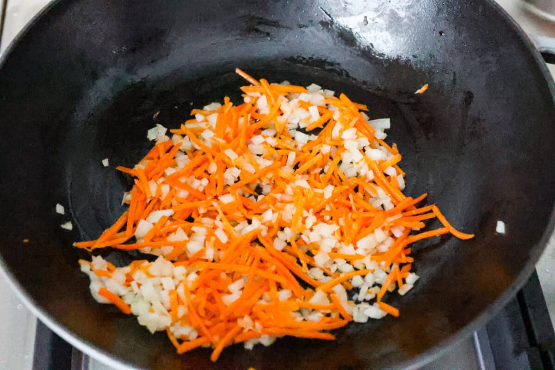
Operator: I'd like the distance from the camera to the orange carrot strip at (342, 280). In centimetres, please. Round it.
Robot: About 34cm.
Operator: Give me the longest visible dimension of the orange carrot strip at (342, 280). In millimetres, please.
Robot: I'd guess 32mm.
